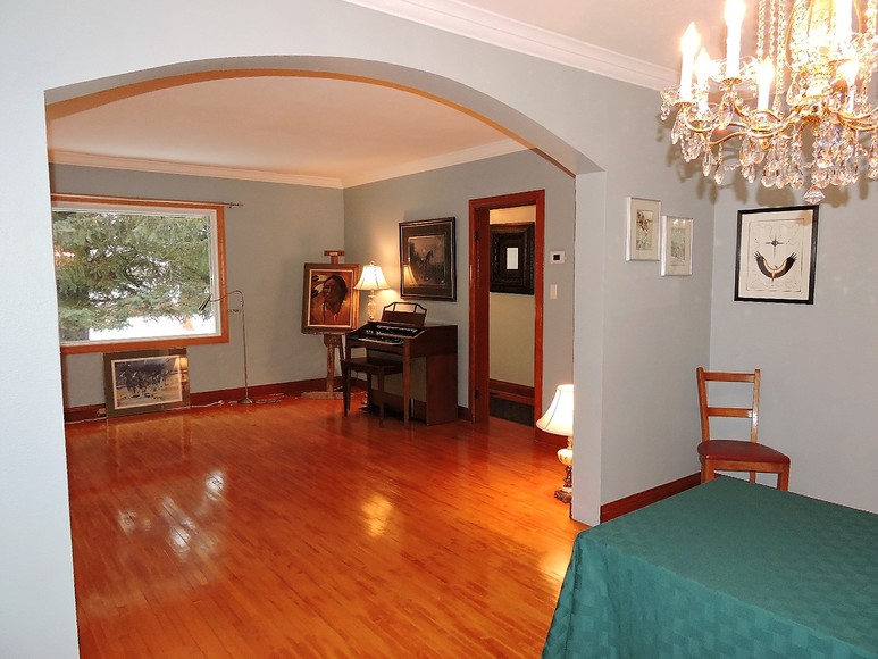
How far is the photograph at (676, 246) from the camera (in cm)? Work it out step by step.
Endpoints: (677, 217), (676, 275)
Actual size ≈ 35.1 cm
Size in pixels = √((677 - 676)² + (275 - 217)²) = 58 px
Focal length ≈ 610 px
Depth = focal length · actual size / size in pixels = 610 · 35.1 / 58 = 369.2 cm
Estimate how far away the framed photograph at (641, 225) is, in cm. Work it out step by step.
Endpoints: (644, 198), (642, 261)
Actual size ≈ 35.4 cm
Size in pixels = √((644 - 642)² + (261 - 198)²) = 63 px
Depth = focal length · actual size / size in pixels = 610 · 35.4 / 63 = 342.8 cm
